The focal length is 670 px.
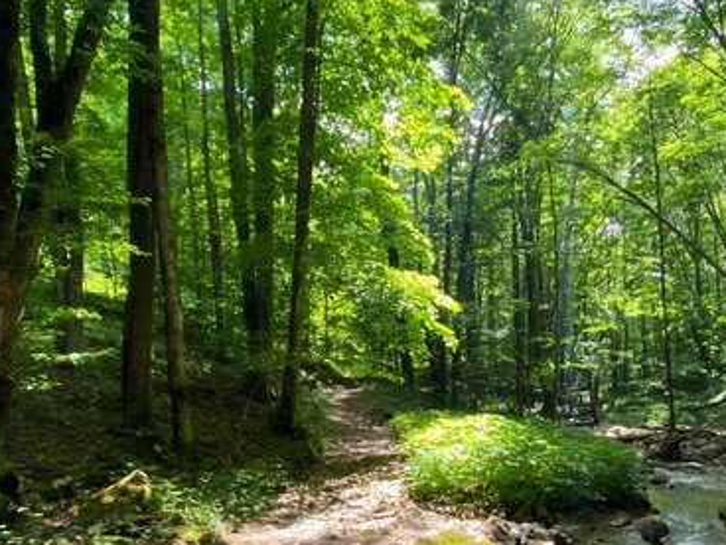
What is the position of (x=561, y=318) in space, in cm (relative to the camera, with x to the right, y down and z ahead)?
(585, 145, 1931)

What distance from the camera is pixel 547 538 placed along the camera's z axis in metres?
7.39

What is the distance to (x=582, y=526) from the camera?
26.3 feet

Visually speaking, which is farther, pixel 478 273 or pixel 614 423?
pixel 478 273

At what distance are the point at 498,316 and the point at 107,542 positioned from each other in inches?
788

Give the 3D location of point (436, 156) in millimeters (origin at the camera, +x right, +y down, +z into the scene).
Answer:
(1445, -2100, 13016)

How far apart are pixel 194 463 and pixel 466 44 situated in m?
15.7

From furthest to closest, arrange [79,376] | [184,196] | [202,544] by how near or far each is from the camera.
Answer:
1. [184,196]
2. [79,376]
3. [202,544]

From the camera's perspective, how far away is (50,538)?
6408mm

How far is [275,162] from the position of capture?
39.7 ft

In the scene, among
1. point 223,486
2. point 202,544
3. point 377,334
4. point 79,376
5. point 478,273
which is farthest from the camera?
point 478,273

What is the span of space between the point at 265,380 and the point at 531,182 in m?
11.6

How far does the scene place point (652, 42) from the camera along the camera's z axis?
57.3ft

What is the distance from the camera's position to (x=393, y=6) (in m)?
11.4

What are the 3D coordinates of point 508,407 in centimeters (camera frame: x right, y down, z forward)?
(482, 454, 2144)

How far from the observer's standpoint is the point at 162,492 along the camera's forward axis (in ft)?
26.5

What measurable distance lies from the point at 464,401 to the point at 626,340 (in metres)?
17.9

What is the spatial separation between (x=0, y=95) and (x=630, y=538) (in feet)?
26.5

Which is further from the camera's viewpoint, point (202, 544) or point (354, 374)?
point (354, 374)

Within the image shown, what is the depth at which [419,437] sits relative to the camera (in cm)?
1192

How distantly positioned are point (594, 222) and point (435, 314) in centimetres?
1073

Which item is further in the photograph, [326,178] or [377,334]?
[377,334]

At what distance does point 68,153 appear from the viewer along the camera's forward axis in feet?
23.2
